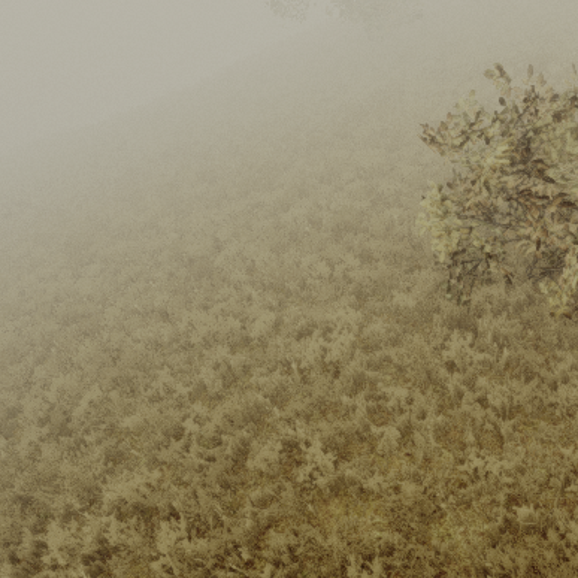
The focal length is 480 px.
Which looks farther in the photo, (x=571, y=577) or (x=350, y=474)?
(x=350, y=474)

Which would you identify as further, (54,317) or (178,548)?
(54,317)

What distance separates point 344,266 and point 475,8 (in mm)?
20530

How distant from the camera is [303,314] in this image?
8.01 meters

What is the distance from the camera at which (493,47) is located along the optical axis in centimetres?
1653

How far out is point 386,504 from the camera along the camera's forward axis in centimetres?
461

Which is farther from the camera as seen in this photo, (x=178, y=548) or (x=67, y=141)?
(x=67, y=141)

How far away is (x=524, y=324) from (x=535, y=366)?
1091 mm

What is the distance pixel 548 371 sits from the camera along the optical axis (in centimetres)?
566

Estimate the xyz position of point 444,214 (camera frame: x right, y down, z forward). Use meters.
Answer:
(1.95, -0.92, 5.94)

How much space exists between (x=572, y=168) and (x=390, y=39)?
23.4 meters

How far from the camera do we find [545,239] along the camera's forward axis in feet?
18.4

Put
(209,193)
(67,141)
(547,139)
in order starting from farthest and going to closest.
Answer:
(67,141) > (209,193) > (547,139)

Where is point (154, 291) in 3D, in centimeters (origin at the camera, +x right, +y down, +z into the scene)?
(-281, 9, 1023)

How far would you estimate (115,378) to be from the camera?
853 cm

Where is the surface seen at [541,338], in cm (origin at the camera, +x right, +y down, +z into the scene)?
(312, 62, 572)

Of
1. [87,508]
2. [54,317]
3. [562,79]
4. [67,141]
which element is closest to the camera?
[87,508]

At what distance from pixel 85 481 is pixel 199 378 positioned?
2148 millimetres

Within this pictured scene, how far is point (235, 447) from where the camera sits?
6329 millimetres

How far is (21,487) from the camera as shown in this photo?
7.07m

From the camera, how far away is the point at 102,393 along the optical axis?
315 inches

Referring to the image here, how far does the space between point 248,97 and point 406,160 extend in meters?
16.6
